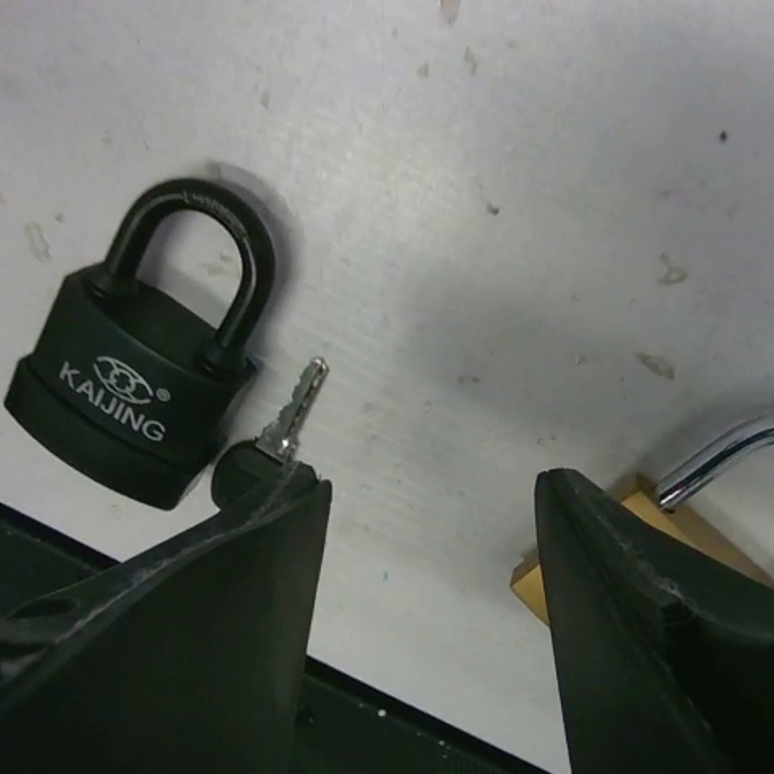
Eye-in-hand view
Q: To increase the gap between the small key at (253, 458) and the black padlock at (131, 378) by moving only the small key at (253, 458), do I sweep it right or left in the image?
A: Right
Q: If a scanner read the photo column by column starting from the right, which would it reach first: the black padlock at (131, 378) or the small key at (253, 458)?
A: The small key
